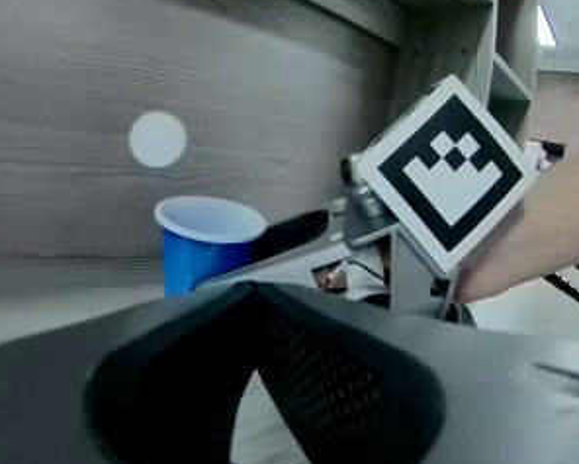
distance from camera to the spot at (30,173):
17.8 cm
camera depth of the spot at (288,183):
32.8 cm
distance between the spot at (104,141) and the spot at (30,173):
6.5 cm
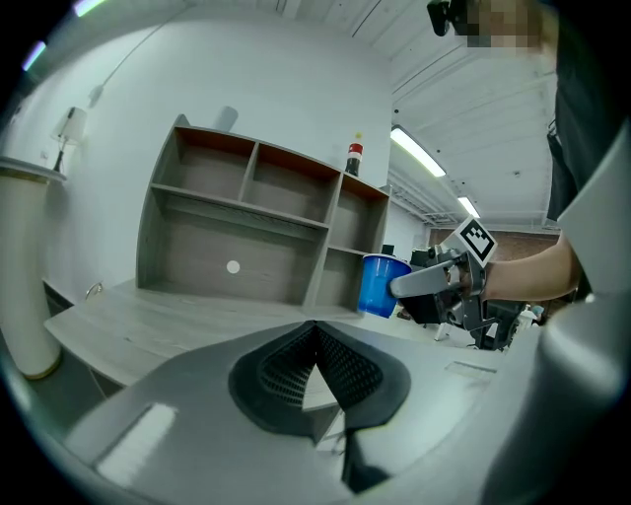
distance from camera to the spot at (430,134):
153.5 cm
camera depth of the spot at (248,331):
35.7 cm
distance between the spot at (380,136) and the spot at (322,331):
103.8 cm
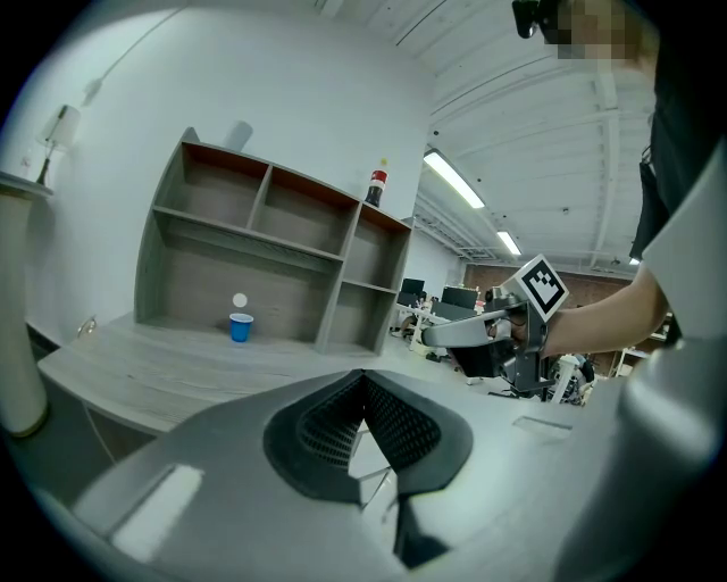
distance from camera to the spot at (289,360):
47.1 cm
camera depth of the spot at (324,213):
63.2 cm
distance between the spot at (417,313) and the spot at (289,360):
263.2 cm
